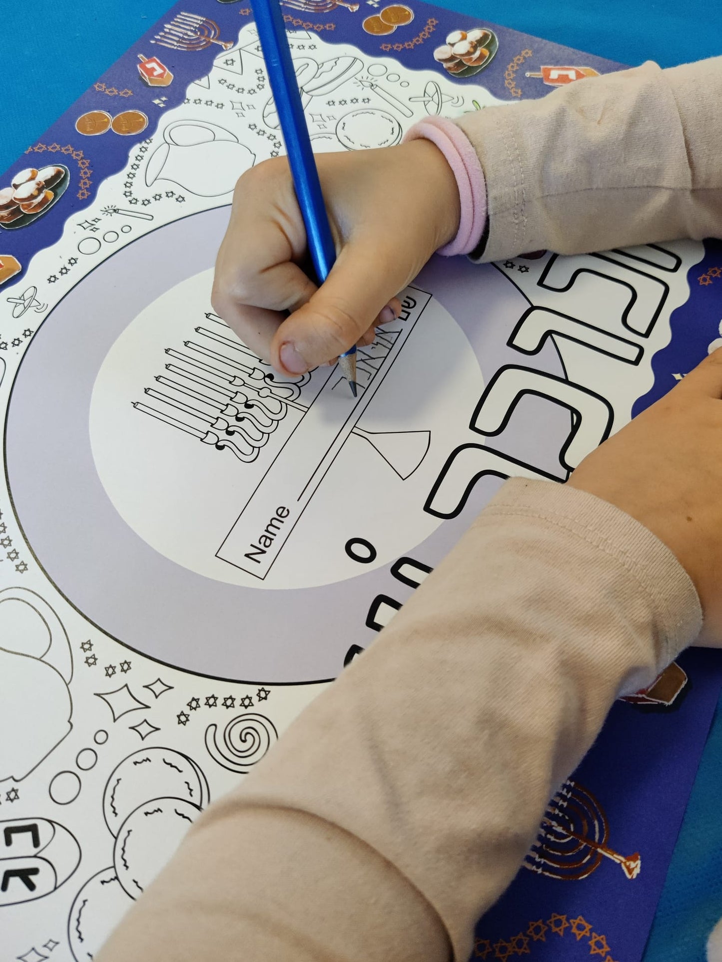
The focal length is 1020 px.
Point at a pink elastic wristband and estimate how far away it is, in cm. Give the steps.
Location: (463, 177)
Endpoints: (441, 118), (476, 246)
Size in the image = √((476 - 441)² + (246 - 118)²) = 133 px
Physical size ≈ 4.7 cm
Depth = focal length · physical size / size in the image = 1020 · 4.7 / 133 = 36.0 cm
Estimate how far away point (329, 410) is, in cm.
34.4
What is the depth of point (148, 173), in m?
0.395
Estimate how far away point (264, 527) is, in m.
0.322
